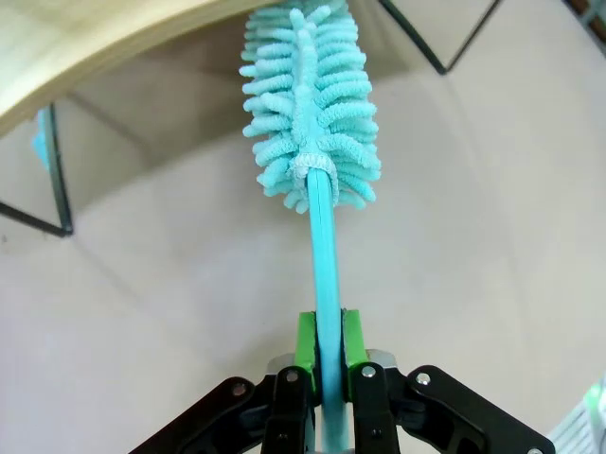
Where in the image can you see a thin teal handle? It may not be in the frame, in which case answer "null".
(326, 274)
